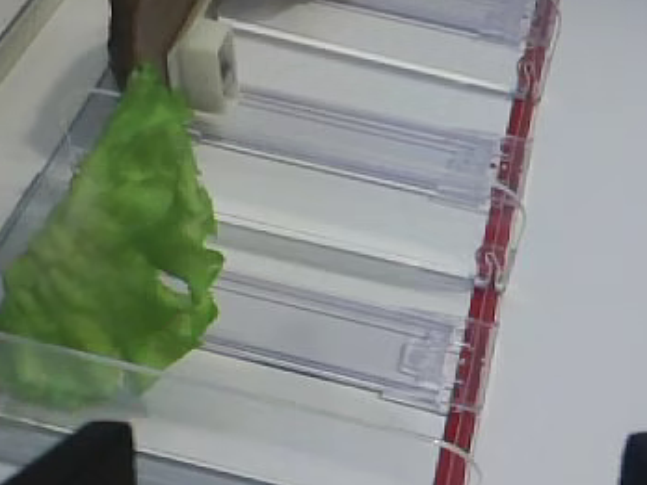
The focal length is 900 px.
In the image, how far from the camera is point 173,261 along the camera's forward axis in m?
0.276

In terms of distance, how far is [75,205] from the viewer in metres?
0.292

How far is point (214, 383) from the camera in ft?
1.061

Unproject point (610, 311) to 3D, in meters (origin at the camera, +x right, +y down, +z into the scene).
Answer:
(0.114, 0.027, 0.354)

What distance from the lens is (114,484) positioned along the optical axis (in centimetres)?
11.0

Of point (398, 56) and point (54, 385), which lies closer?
point (54, 385)

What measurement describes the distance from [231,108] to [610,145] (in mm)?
174

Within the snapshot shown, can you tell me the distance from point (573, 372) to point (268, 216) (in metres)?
0.138

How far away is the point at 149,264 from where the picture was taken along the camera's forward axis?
281 millimetres

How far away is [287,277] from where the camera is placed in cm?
35.7

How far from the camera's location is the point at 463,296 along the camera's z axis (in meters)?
0.355

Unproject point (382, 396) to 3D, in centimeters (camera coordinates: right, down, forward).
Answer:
(2.1, 5.6, 32.5)

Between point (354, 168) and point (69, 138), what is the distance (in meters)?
0.121

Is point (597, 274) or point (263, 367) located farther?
point (597, 274)

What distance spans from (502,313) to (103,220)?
0.156m

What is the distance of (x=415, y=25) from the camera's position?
461mm

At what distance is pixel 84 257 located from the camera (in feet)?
0.956

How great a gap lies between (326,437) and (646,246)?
16.3 centimetres

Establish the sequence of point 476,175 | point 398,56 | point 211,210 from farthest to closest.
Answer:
point 398,56
point 476,175
point 211,210

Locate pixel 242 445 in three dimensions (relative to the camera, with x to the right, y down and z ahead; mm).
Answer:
(-28, 69, 311)

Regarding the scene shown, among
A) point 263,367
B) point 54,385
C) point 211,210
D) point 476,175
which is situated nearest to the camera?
point 211,210

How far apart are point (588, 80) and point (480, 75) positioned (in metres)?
0.054

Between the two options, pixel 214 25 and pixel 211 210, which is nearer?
pixel 211 210
